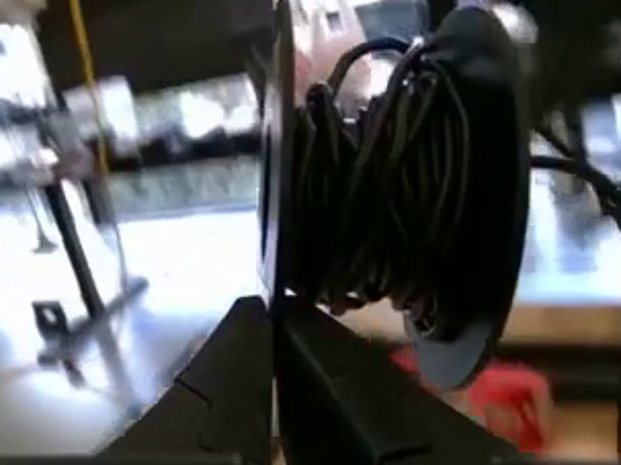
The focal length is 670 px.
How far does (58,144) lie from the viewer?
2.485 meters

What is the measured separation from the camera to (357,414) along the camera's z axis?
6.7cm

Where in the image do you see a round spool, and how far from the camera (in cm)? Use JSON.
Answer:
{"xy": [406, 185], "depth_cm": 12.5}

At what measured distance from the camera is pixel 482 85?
0.121 metres

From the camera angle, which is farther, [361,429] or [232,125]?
[232,125]

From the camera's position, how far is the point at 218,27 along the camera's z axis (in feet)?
10.996

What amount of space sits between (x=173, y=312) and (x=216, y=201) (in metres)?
1.037

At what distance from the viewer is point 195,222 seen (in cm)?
378.2

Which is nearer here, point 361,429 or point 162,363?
point 361,429

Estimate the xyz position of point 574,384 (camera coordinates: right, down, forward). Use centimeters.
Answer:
(21.3, 12.5, 59.0)

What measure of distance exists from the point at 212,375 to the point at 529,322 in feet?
2.220

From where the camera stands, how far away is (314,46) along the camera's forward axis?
2083 mm

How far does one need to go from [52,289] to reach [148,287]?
20.89 inches

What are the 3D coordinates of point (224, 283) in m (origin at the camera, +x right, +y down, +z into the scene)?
(-0.420, 0.244, 3.139)

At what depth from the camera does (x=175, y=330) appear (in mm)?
2775

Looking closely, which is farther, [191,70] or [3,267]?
[3,267]

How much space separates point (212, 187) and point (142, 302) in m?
0.939

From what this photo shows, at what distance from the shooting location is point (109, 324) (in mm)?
2924
